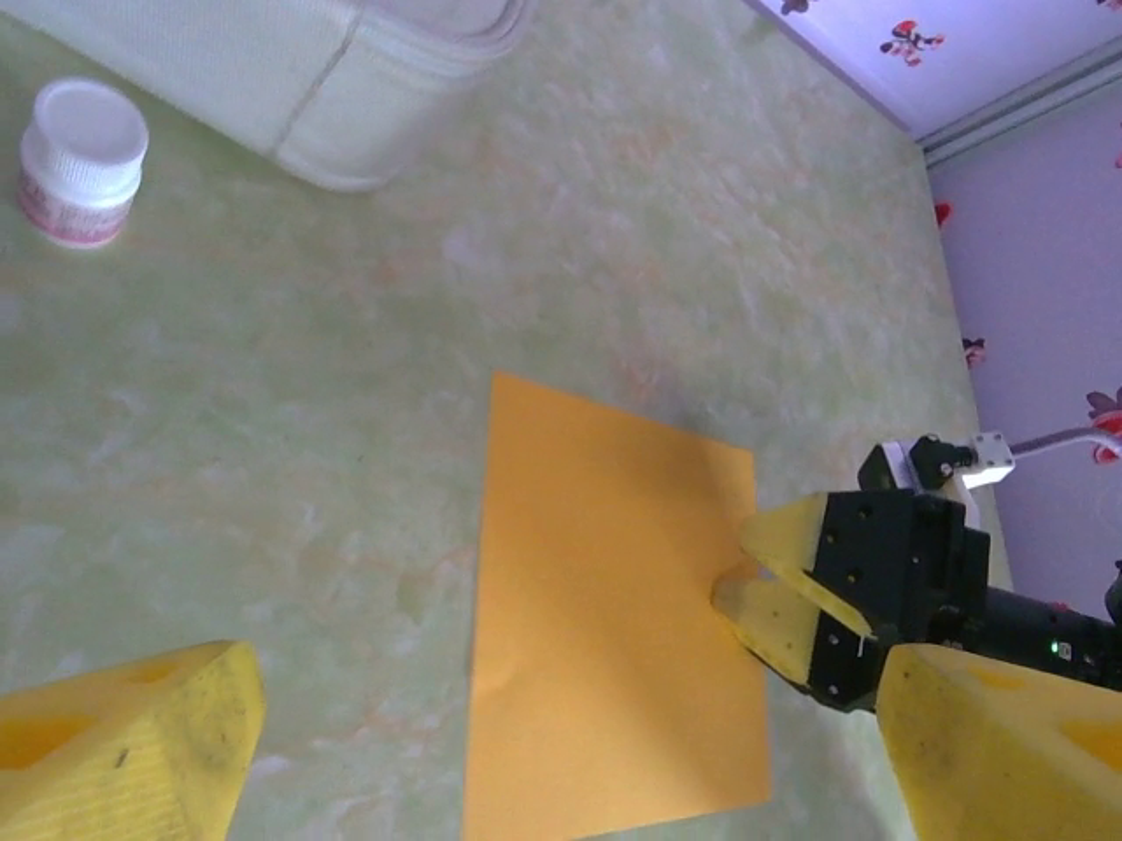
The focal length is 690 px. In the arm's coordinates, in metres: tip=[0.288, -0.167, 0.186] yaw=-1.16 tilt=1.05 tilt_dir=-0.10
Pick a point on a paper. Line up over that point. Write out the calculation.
Paper: pixel (621, 717)
Spot straight below the gripper: (221, 647)
Gap right in the image ≈ 0.180 m
Gap up in the image ≈ -0.025 m
Image right, in the arm's axes = (cos(yaw), sin(yaw)) = (cos(-1.16), sin(-1.16)) = (0.399, -0.917)
Image up, in the arm's axes = (-sin(yaw), cos(yaw)) = (0.917, 0.399)
Move = gap right · image right + gap up · image up = 0.180 · (0.399, -0.917) + (-0.025) · (0.917, 0.399) = (0.049, -0.175) m
Target = tip + move = (0.288, -0.167) + (0.049, -0.175) = (0.337, -0.342) m
Distance to move = √(0.049² + (-0.175)²) = 0.182 m
Already lined up (within 0.02 m)? 0.182 ≥ 0.02, so no
